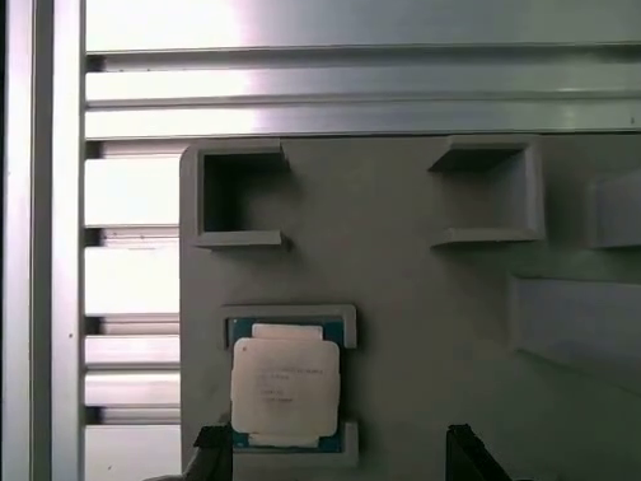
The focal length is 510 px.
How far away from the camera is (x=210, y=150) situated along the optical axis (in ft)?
0.604

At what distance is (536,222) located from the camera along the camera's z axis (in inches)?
7.07

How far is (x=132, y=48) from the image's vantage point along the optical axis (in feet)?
0.752

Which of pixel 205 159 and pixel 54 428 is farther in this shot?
pixel 54 428

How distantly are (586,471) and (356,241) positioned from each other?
0.139 metres

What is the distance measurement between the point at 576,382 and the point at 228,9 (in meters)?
0.226

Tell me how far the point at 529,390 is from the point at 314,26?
0.612ft

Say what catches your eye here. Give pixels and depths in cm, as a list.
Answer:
- cpu (282,384): 20.0 cm

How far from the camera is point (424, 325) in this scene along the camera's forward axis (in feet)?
0.714

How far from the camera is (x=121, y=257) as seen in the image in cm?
22.5

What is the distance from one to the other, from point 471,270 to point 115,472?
0.180 meters

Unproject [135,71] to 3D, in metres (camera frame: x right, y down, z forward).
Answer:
(-0.085, -0.078, 0.230)

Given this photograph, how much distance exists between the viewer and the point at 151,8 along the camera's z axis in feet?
0.754

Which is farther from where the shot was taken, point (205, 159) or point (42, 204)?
point (42, 204)

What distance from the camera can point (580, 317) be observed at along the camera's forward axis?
16.1 centimetres

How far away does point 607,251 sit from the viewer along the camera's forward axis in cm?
22.1

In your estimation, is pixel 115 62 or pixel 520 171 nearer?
pixel 520 171

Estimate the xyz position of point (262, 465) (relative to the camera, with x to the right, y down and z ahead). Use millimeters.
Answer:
(-25, 95, 212)
